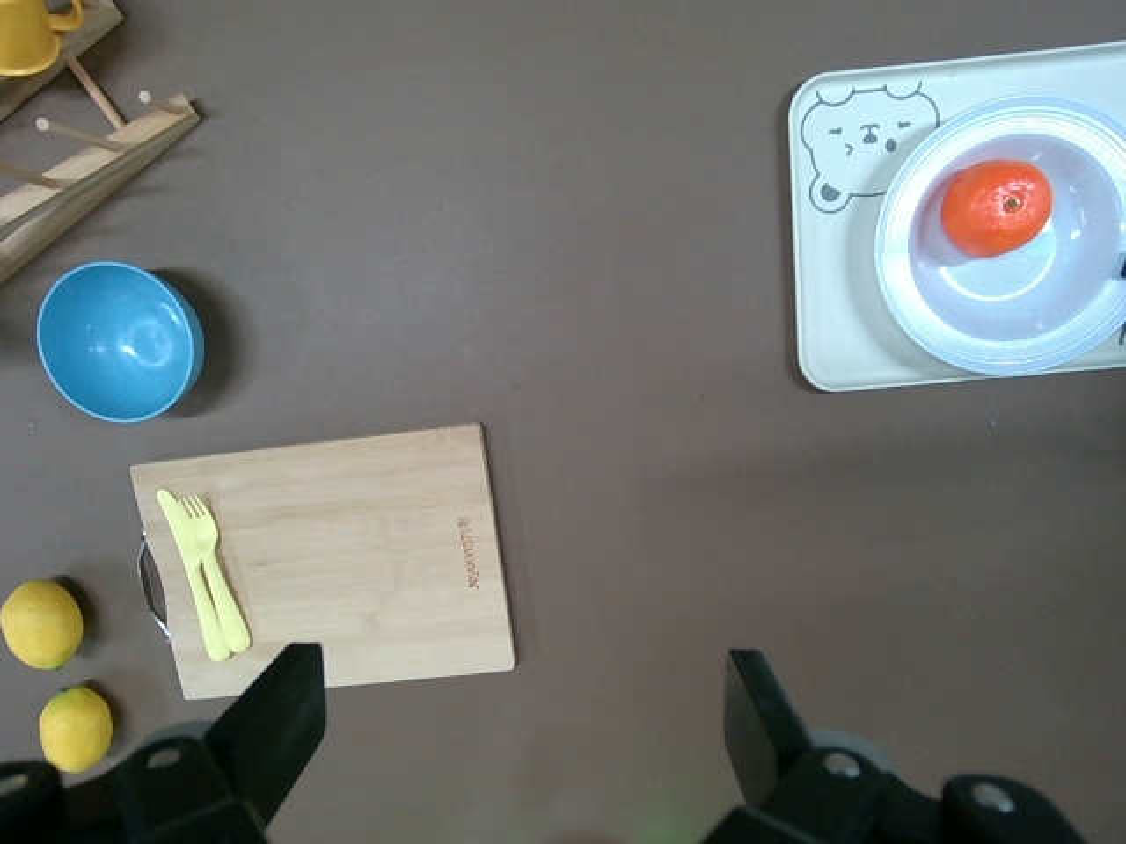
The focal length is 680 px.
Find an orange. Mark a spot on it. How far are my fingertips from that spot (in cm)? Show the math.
Where the fingertips would meet: at (525, 687), depth: about 16.4 cm
Orange: at (998, 201), depth: about 52.7 cm
Forward = object depth - fingertip depth = 52.7 - 16.4 = 36.3 cm
Right of the fingertips: about 34.6 cm
Down from the fingertips: about -24.0 cm
Total distance = sqrt(forward^2 + right^2 + down^2) = sqrt(36.3^2 + 34.6^2 + (-24.0)^2) = 55.6 cm
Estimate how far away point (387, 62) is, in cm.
57.6
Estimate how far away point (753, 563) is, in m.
0.637
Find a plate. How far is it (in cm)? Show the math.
Location: (1017, 312)
Edge pixels: (1000, 101), (1000, 373)
Size in the image = 373 - 101 = 272 px
Actual size: about 22.8 cm
Depth = focal length * actual size / size in the image = 680 * 22.8 / 272 = 57.0 cm
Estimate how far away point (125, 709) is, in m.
0.681
